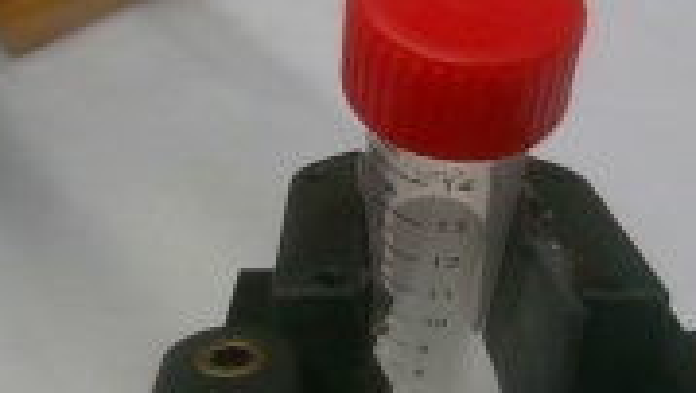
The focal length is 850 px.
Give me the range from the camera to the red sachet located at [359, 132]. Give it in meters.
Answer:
Not visible.
How far away from the viewer does the red-capped tube located at [456, 180] sit? Give it in meters.
Answer:
0.077
